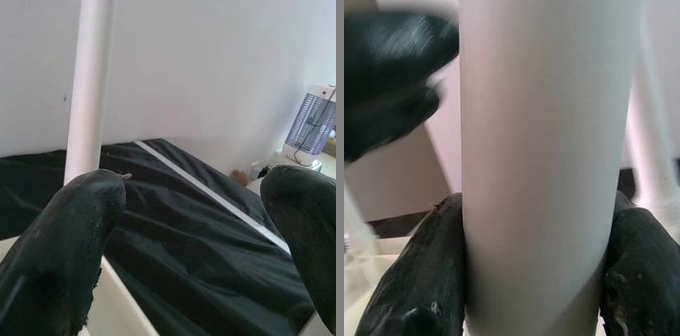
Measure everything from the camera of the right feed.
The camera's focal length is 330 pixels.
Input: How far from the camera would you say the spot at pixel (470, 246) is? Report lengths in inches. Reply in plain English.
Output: Maybe 2.8 inches.
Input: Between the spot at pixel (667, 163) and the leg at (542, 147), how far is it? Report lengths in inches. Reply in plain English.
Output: roughly 8.9 inches
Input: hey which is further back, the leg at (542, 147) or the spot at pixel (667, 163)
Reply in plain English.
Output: The spot at pixel (667, 163) lies farther out.
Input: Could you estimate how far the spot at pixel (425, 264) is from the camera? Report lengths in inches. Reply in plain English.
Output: It's about 2.4 inches away.
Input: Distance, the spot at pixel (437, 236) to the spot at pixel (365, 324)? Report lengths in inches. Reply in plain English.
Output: Estimated: 0.8 inches.
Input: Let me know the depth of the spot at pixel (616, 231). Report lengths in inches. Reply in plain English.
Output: It's 2.8 inches away.
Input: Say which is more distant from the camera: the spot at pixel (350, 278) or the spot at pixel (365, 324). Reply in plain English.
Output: The spot at pixel (350, 278) sits farther back.
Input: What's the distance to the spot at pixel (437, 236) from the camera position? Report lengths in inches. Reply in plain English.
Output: The spot at pixel (437, 236) sits about 2.7 inches away.
